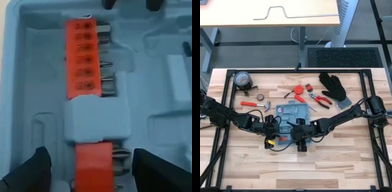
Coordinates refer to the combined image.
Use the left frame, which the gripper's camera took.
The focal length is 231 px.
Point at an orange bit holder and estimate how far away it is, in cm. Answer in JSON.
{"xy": [86, 50], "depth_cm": 11.7}
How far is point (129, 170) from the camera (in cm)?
10.4
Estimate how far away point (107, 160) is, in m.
0.099
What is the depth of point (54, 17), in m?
0.130
